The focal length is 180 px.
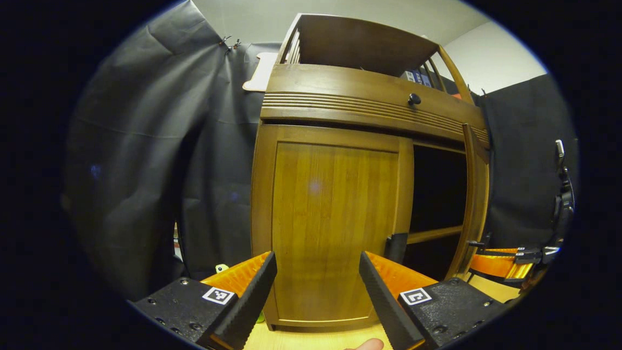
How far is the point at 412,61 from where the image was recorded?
0.532 m

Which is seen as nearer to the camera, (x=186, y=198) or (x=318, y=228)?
(x=318, y=228)

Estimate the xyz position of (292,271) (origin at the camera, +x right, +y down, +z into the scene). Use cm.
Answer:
(-3.2, 17.8, 24.1)

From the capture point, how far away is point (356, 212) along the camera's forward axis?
251 mm

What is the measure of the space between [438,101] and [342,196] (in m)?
0.315

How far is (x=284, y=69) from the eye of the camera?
274 millimetres

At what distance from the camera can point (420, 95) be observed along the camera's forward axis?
270mm

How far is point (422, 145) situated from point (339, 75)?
214 mm

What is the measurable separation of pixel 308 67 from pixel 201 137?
557 mm

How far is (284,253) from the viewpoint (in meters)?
0.242

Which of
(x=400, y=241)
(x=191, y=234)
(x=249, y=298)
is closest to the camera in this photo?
(x=249, y=298)

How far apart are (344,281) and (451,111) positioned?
45.0 cm

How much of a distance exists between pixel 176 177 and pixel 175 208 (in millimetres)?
126

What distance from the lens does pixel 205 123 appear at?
0.616 meters

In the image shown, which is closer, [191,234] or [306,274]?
[306,274]

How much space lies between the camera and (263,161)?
25.3 centimetres

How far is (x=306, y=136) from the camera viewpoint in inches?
10.14

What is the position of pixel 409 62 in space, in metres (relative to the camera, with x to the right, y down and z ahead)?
(0.446, -0.592, 0.544)

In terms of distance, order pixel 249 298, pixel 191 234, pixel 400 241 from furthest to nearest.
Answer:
pixel 191 234, pixel 400 241, pixel 249 298

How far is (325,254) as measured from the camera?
245mm

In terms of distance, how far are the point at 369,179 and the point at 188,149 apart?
635 mm

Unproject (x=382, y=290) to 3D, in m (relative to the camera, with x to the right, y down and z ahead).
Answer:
(0.041, 0.078, 0.075)
